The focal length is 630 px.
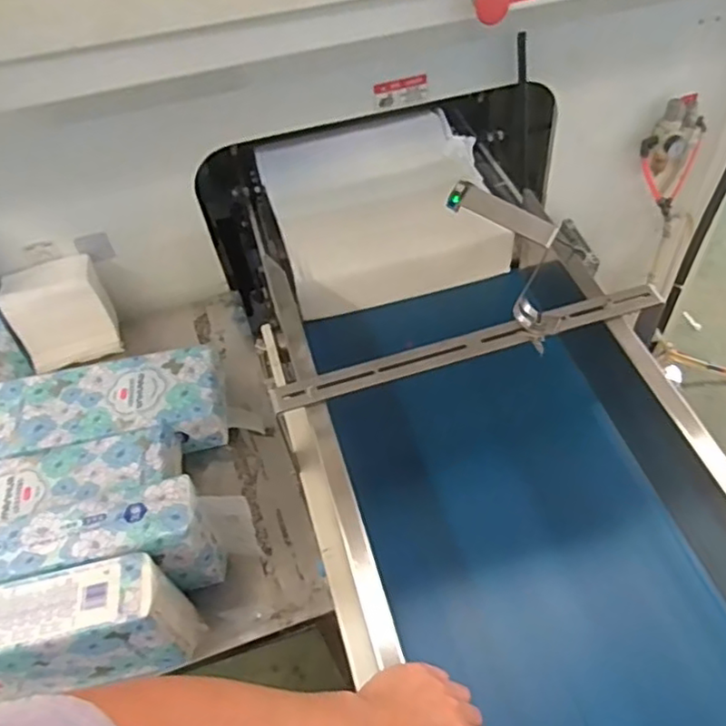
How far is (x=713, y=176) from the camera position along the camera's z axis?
145.6 cm

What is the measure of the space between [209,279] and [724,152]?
3.849ft

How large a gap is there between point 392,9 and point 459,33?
15.82 inches

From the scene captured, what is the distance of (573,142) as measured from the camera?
1.33m

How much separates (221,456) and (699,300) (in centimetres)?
207.1

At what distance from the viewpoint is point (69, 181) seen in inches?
43.11

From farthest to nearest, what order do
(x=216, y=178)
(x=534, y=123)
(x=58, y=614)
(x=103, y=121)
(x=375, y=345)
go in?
(x=216, y=178) > (x=534, y=123) > (x=375, y=345) > (x=103, y=121) > (x=58, y=614)

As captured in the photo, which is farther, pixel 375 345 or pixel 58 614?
pixel 375 345

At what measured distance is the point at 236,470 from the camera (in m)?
1.02

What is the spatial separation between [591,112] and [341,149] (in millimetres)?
515

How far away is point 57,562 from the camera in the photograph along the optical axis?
2.561 ft

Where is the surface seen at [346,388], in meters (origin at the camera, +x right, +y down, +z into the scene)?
(-0.020, 0.037, 0.833)

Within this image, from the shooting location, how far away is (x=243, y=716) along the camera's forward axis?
0.46 metres

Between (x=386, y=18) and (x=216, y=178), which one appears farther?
(x=216, y=178)

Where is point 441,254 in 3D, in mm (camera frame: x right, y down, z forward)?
(141, -185, 1113)

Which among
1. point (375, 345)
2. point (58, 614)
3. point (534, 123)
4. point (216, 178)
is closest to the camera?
point (58, 614)

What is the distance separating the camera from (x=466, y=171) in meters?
1.23

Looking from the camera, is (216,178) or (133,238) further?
(216,178)

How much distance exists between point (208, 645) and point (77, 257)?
75.9 cm

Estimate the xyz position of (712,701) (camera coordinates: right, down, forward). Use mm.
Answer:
(389, 376, 642)

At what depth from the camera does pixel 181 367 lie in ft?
3.51

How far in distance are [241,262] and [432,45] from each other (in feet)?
2.55

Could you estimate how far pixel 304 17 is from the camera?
70.9cm
